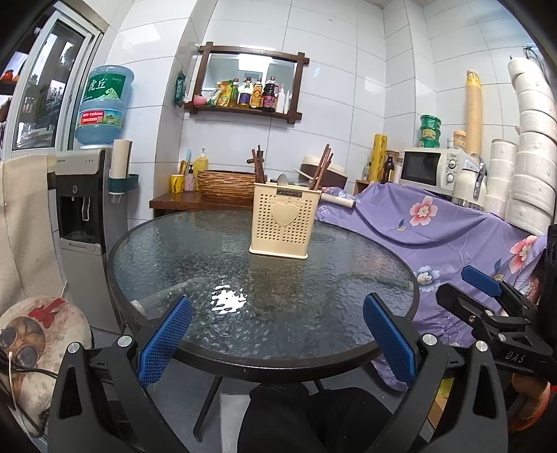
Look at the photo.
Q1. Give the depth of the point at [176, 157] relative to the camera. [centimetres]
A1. Maybe 121.7 centimetres.

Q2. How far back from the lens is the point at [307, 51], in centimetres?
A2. Looks like 114.2 centimetres.

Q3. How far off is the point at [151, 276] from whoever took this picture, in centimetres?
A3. Around 31.9 centimetres.

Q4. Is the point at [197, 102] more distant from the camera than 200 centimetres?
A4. nope

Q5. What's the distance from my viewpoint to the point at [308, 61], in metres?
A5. The point at [308, 61] sits about 1.145 metres away.

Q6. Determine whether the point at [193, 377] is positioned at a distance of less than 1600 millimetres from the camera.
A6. yep

